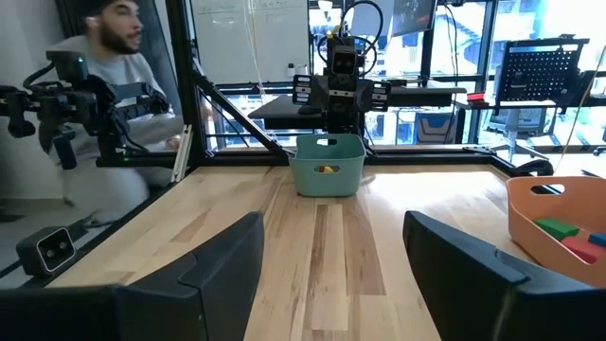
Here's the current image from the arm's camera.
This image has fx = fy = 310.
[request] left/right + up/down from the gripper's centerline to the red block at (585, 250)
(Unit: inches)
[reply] 12.4 in right and 6.2 in down to line up with the red block at (585, 250).
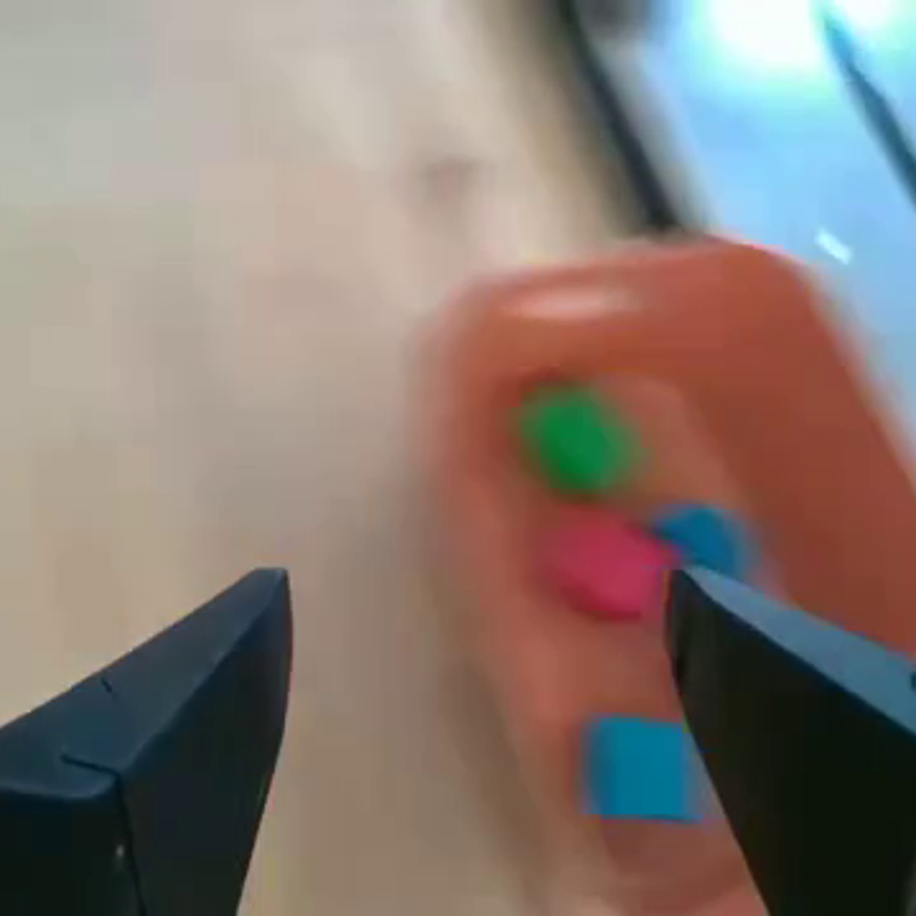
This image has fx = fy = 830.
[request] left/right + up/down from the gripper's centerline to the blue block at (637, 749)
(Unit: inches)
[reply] 2.3 in right and 4.7 in down to line up with the blue block at (637, 749).
